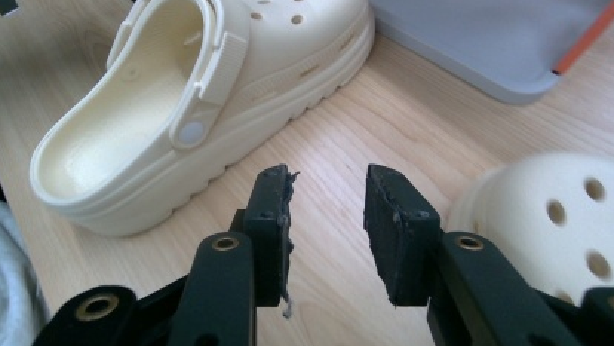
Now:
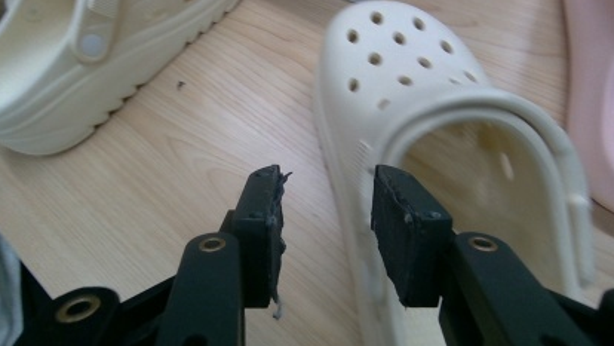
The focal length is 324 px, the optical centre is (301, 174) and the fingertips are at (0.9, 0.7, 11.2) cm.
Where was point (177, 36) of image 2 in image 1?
[281, 114]
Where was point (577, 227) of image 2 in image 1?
out of view
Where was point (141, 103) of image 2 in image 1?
[225, 185]
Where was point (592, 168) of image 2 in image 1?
out of view
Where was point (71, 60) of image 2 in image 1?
[166, 147]
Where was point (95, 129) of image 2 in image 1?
[173, 213]
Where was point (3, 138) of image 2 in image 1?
[87, 222]
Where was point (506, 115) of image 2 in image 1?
out of view
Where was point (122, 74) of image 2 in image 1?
[214, 157]
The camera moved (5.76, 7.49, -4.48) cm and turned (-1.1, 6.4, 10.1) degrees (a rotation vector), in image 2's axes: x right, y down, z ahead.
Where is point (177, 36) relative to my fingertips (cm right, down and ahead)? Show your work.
Match in image 1: (281, 114)
Lens distortion: small
Without the rotation = (281, 114) rotated by (1.1, -6.4, -10.1) degrees = (233, 114)
Shift in y = 114 - 36 = 78 px
Pixels from centre = 114 - 174 = -60 px
Depth = (focal length · move down - pixels from centre · move ahead) / shift = (324 · 7.49 - (-60) · (-4.48)) / 78 = (2426.76 - 268.8) / 78 = 2157.96 / 78 = 27.7 cm
Right of the camera ≈ -10.8 cm
Down from the camera ≈ -11.9 cm
Offset = (right, down, depth) - fingertips = (-10.8, -11.9, 27.7) - (0.9, 0.7, 11.2) = (-11.7, -12.6, 16.5) cm
If I closed now, would that point be between the fingertips? no
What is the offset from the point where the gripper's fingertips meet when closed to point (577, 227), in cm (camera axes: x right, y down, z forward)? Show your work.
Match in image 1: out of view, so can't triangulate
Depth ≈ 15.2 cm
Right of the camera ≈ 13.1 cm
Down from the camera ≈ 2.5 cm
Offset = (right, down, depth) - fingertips = (13.1, 2.5, 15.2) - (0.9, 0.7, 11.2) = (12.2, 1.8, 4.0) cm
If I closed now, would that point be between the fingertips? no
